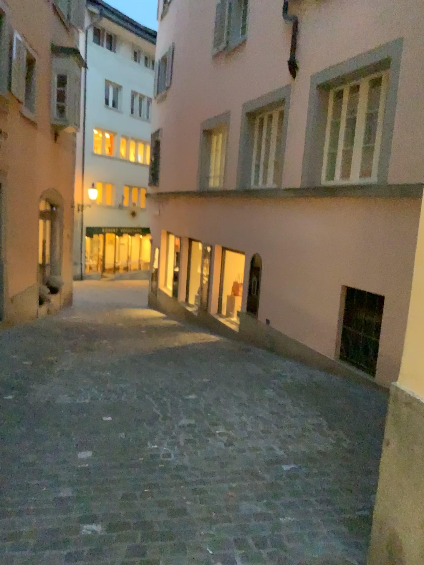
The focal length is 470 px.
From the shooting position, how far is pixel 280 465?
3078mm

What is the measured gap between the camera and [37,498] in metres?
2.61

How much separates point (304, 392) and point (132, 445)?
207cm

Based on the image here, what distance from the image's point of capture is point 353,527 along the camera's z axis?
2.39 meters

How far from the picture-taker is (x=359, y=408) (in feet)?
14.2

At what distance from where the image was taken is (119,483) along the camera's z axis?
281 cm

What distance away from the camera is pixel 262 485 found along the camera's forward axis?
9.20ft

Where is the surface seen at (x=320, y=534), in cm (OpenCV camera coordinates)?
(54, 127, 233)

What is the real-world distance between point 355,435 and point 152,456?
1602 millimetres

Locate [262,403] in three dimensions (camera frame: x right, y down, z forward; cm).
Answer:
(48, 119, 439)

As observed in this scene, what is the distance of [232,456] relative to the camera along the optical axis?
3.21 m

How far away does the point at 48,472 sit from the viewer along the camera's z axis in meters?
2.93

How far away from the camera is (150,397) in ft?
15.0

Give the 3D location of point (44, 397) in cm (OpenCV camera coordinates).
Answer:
(-158, 115, 447)
